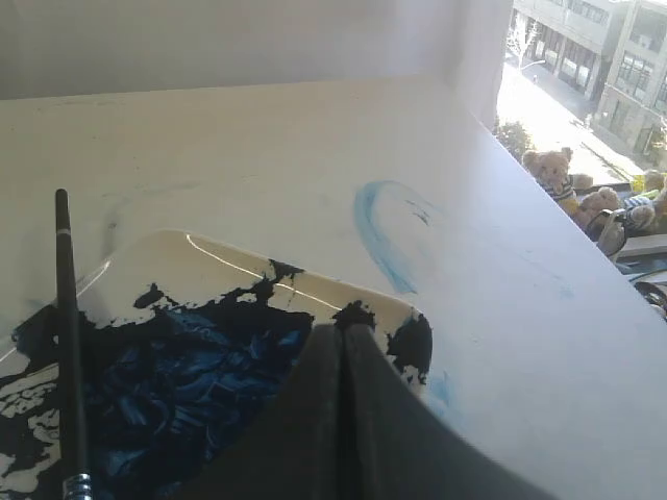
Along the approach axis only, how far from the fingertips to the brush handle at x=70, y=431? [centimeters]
About 10.9cm
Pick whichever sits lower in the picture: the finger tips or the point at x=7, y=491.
The point at x=7, y=491
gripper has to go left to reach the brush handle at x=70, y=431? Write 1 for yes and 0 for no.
1
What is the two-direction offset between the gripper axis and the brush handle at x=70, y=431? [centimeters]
13.2cm left, then 11.4cm down
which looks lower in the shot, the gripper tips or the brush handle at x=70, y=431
The brush handle at x=70, y=431
